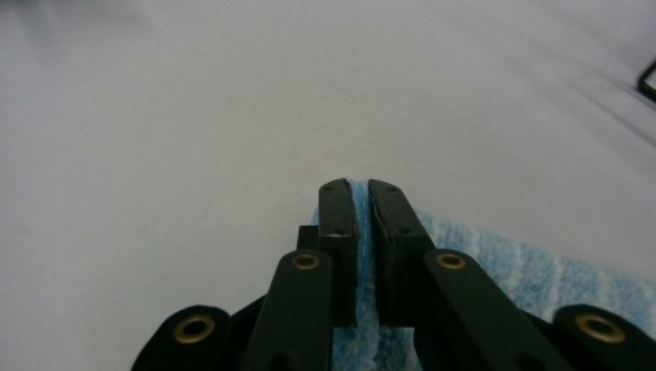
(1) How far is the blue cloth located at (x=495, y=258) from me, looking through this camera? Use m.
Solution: That's 0.113 metres.
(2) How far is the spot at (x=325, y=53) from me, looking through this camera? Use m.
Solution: That's 0.205 metres.
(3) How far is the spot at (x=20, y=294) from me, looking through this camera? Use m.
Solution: That's 0.136 metres.
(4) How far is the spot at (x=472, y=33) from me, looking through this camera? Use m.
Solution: That's 0.209 metres.
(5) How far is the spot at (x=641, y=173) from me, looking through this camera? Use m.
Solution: That's 0.156 metres.
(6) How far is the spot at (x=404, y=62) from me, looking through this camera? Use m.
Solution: That's 0.198 metres.
